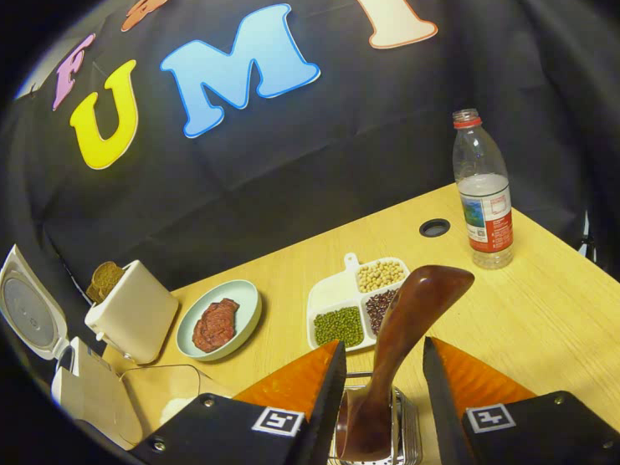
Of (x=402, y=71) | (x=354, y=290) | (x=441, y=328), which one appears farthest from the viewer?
(x=402, y=71)

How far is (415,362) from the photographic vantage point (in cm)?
23.4

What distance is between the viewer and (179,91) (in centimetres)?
53.3

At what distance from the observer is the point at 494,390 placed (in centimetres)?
6.9

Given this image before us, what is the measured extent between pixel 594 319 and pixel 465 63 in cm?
64.7

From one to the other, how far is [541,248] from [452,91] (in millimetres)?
462

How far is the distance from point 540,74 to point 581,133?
18.9cm

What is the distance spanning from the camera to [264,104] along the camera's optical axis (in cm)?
54.4

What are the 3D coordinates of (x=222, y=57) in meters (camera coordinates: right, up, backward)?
(-0.252, 0.465, -0.495)

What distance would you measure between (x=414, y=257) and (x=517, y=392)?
34.0cm

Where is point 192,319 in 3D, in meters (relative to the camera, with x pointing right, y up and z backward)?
(-0.255, -0.196, -0.498)

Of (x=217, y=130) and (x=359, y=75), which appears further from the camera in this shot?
(x=217, y=130)

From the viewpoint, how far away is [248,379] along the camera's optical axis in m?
0.319

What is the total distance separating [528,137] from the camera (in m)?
0.435

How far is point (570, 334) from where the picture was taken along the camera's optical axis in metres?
0.149

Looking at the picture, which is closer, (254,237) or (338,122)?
(338,122)

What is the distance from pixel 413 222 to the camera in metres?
0.481

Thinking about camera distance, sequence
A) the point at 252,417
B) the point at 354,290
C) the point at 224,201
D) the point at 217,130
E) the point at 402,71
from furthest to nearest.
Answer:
the point at 224,201 > the point at 217,130 > the point at 402,71 > the point at 354,290 > the point at 252,417

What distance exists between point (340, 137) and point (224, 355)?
539 millimetres

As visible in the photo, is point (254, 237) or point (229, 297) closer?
point (229, 297)

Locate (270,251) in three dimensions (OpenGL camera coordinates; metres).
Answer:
(-0.106, -0.056, -0.709)

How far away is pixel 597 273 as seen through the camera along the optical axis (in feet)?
0.572

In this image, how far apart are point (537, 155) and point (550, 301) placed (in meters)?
0.475
